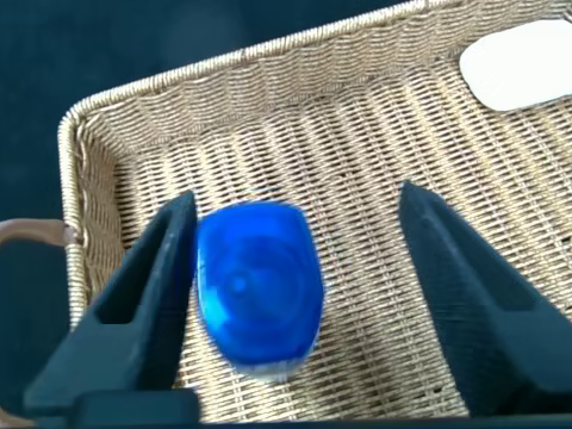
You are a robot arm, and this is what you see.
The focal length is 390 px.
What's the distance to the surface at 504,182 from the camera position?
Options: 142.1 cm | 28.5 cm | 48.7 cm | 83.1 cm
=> 28.5 cm
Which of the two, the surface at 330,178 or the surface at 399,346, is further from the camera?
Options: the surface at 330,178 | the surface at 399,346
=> the surface at 330,178
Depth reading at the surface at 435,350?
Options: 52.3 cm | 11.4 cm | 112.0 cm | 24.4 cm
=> 24.4 cm
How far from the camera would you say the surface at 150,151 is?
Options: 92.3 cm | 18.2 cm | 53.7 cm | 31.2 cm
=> 31.2 cm
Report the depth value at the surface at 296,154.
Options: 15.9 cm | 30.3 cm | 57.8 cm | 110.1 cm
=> 30.3 cm
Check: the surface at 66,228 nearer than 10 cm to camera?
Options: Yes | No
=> No
